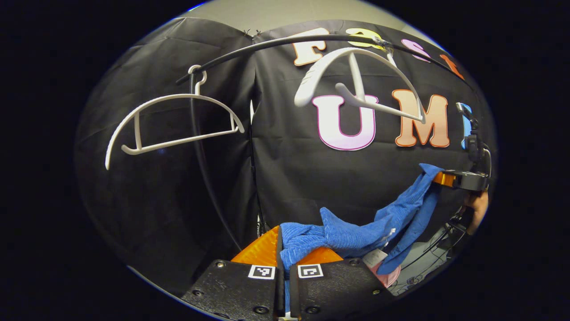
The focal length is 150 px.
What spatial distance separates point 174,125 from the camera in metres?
0.312

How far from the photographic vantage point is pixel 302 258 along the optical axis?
79mm

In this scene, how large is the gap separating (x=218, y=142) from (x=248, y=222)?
0.568 m

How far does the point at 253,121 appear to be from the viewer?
0.702m

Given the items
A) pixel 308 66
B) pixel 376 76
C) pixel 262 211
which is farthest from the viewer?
pixel 262 211

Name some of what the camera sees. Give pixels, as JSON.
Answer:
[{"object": "blue ribbed garment", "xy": [356, 234]}, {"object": "black rail", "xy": [276, 42]}, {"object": "bare white hanger", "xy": [356, 82]}, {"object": "black upright pole", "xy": [206, 177]}]

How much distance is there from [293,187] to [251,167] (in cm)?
25.9

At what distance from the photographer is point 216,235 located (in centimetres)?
54.5

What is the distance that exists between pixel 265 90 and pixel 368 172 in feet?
2.288

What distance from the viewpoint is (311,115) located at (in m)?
0.636

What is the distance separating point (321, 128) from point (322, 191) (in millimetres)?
357

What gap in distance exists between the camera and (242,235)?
756mm

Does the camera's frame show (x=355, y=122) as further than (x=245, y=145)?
No

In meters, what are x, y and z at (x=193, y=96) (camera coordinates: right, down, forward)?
(-0.164, -0.136, 0.190)

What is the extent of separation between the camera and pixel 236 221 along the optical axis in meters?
0.711

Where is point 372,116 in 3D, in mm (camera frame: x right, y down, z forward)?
(389, -240, 522)

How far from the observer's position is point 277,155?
28.91 inches

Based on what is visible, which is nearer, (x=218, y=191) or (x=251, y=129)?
(x=218, y=191)
